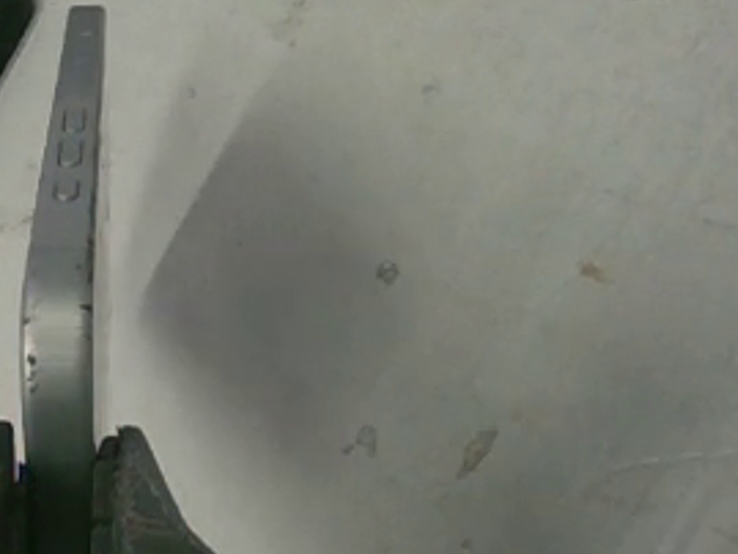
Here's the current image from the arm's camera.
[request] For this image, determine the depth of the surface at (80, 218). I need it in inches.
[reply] 5.4 in
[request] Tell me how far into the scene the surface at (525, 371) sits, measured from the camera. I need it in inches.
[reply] 9.7 in
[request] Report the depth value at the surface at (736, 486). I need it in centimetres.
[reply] 22.5 cm
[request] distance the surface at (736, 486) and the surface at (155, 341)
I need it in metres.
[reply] 0.129 m
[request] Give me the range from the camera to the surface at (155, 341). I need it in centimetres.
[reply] 28.1 cm
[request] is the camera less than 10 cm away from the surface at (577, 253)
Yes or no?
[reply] no
